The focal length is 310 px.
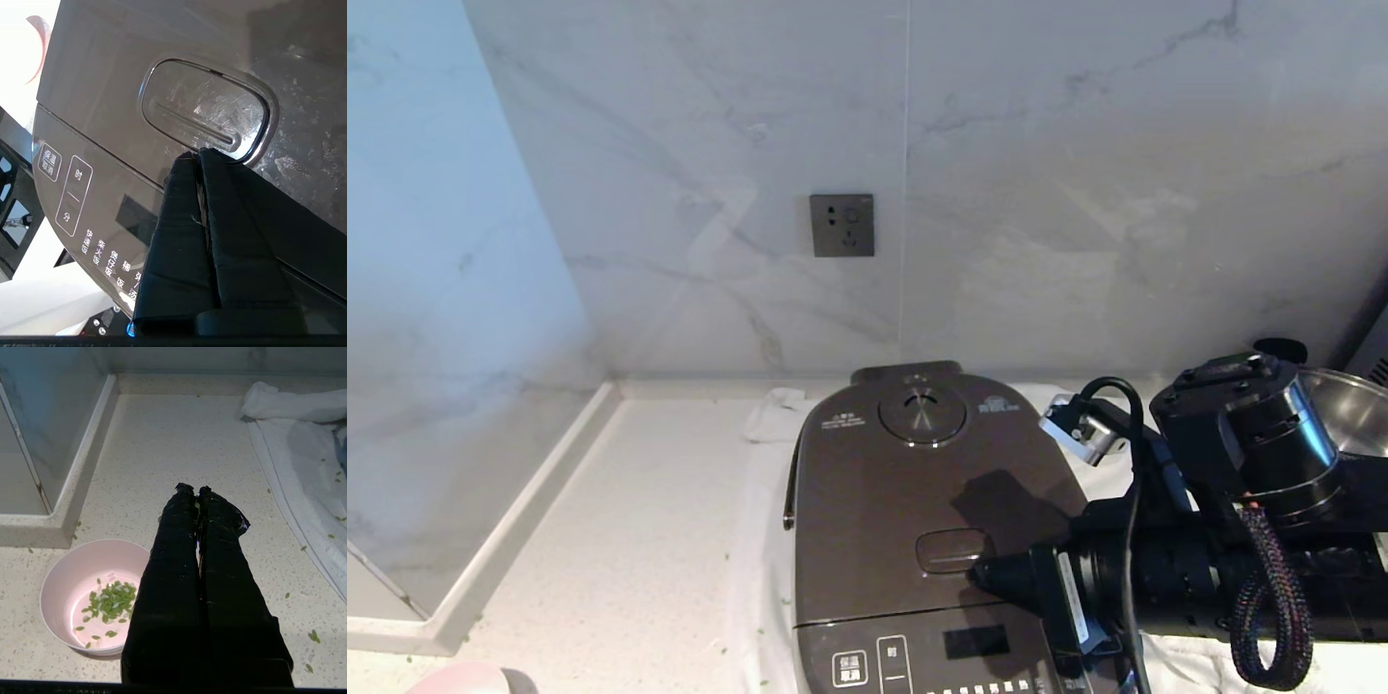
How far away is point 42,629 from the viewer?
31.2 cm

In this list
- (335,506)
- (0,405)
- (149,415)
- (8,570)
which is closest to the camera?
(0,405)

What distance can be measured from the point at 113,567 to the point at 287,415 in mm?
427

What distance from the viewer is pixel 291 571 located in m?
0.363

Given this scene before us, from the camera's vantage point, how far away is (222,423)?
574 mm

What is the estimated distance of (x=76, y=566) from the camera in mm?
329

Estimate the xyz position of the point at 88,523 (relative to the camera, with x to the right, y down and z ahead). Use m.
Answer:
(-0.109, 0.004, 0.407)

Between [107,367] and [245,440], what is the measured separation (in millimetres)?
304

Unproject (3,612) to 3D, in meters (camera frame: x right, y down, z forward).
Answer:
(-0.178, 0.097, 0.323)

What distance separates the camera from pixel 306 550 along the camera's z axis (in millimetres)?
383

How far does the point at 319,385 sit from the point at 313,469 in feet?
0.807

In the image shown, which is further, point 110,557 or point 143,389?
point 143,389

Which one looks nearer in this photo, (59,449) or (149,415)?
(59,449)

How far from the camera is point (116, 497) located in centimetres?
44.2

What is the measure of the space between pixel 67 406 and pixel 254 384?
0.377 m

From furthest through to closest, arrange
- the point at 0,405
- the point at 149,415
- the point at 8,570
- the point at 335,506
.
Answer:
the point at 149,415 → the point at 335,506 → the point at 8,570 → the point at 0,405

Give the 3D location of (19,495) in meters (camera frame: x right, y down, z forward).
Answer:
(-0.168, -0.027, 0.337)

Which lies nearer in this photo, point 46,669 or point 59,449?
point 46,669

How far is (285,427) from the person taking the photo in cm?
55.5

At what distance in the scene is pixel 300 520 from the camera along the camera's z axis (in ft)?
1.363

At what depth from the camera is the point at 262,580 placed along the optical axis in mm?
354

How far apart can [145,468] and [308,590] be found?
0.283 meters

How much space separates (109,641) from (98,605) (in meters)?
0.040
